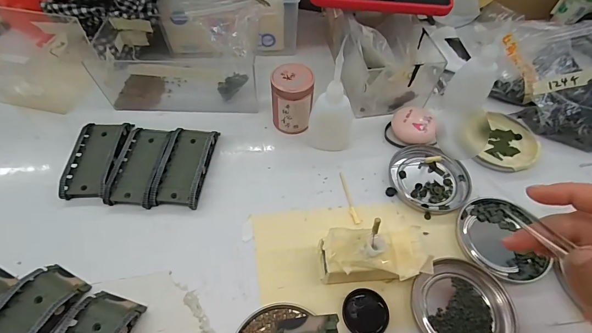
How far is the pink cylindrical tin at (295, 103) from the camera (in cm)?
35.3
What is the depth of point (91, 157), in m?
0.326
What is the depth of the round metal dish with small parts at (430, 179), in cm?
33.3
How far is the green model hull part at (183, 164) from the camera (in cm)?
33.1
